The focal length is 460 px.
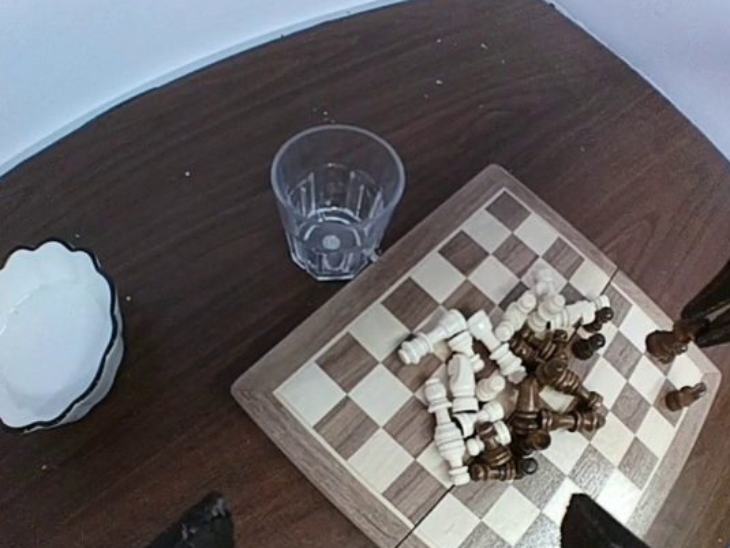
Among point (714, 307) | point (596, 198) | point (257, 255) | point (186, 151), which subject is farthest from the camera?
point (596, 198)

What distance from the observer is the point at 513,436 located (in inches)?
10.63

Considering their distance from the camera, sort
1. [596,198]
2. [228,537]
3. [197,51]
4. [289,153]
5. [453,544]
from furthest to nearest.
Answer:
[197,51]
[596,198]
[289,153]
[453,544]
[228,537]

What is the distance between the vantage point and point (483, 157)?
16.66 inches

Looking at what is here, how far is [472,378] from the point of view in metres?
0.282

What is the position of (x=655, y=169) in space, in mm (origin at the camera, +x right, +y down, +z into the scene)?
(338, -125, 455)

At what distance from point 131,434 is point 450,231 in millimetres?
279

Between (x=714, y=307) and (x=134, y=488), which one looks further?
(x=134, y=488)

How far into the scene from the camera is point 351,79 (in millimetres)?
457

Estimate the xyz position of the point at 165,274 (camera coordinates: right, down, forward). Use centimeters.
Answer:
(-15.4, 0.0, 33.5)

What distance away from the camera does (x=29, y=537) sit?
0.230 m

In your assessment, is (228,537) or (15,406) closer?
(228,537)

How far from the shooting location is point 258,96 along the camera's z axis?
43.3 cm

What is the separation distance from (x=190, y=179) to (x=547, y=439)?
34.6 cm

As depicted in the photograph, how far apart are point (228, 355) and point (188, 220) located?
12.1cm

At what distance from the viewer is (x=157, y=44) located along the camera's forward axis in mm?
418

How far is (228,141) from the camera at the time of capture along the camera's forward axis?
0.402 metres

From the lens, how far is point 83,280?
304 millimetres

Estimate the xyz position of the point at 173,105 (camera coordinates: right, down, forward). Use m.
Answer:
(-0.195, -0.170, 0.419)

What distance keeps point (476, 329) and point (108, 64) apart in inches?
17.22

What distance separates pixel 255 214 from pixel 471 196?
0.177m

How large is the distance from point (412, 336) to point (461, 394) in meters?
0.053

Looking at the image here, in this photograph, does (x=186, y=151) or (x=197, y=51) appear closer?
(x=186, y=151)
